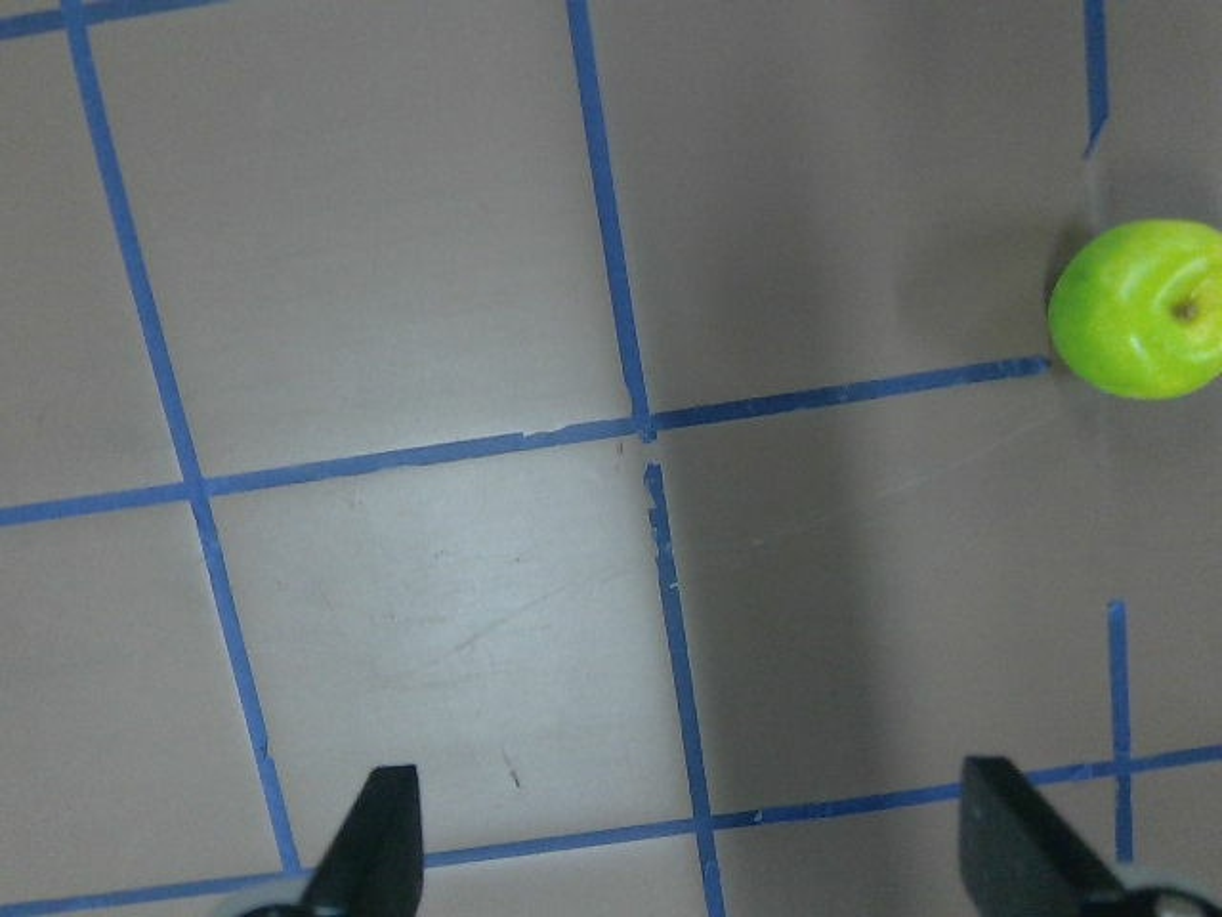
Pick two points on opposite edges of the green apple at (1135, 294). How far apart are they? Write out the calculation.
Actual size ≈ 7.9 cm
Edges: (1135, 222), (1135, 396)
Apparent size = 396 − 222 = 174 px
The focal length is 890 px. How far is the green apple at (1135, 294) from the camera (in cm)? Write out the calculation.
Distance = focal length × actual size ÷ apparent size = 890 × 7.9 ÷ 174 = 40.4 cm
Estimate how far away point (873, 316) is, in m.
0.455
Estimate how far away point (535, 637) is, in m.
0.497
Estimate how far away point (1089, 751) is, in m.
0.514
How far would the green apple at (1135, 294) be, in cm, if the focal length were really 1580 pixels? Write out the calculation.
Distance = focal length × actual size ÷ apparent size = 1580 × 7.9 ÷ 174 = 71.7 cm
